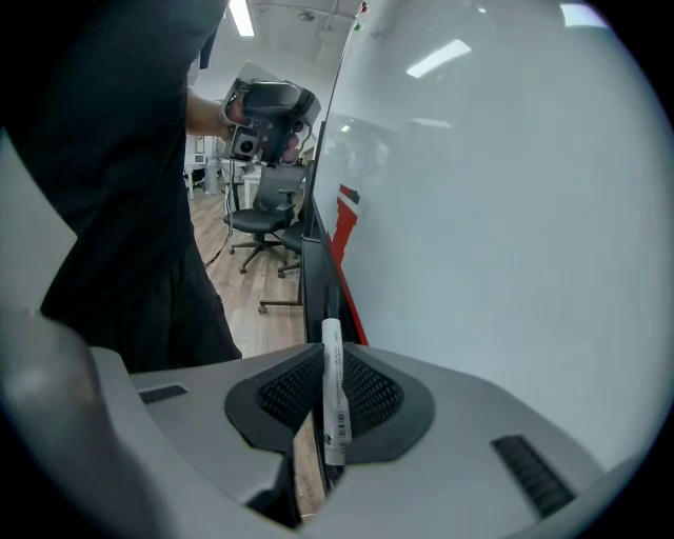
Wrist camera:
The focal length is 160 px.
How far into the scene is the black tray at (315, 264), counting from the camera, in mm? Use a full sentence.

The black tray at (315, 264) lies at roughly 267 mm from the camera.

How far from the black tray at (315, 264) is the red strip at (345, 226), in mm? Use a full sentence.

The real-world distance between the red strip at (345, 226) and the black tray at (315, 264) is approximately 83 mm.

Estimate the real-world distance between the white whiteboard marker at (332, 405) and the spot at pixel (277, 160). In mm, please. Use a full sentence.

The segment joining the white whiteboard marker at (332, 405) and the spot at pixel (277, 160) has a length of 278 mm.

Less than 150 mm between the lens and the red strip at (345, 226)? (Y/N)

N

